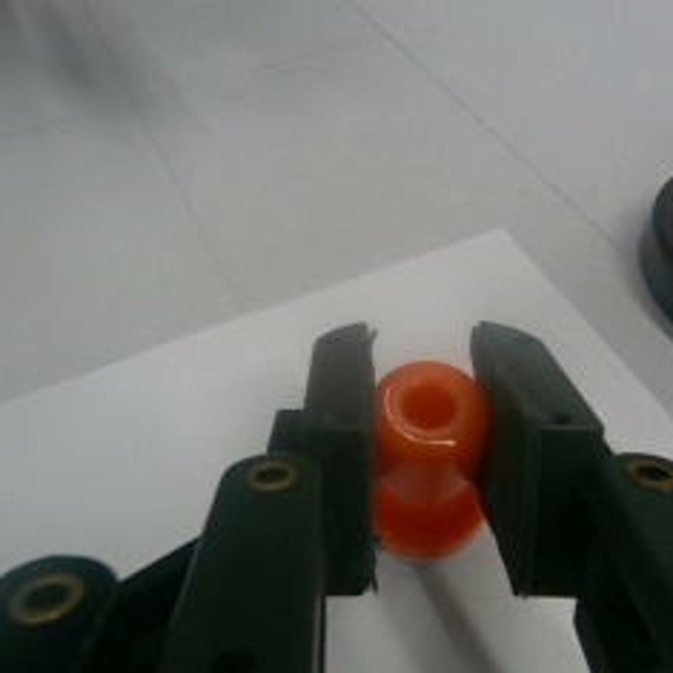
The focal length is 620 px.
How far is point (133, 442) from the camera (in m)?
0.124
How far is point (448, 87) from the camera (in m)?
0.202
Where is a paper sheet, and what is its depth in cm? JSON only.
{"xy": [121, 431], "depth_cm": 12.5}
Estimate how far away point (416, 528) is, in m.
0.093
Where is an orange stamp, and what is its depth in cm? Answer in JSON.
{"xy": [425, 459], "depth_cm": 8.8}
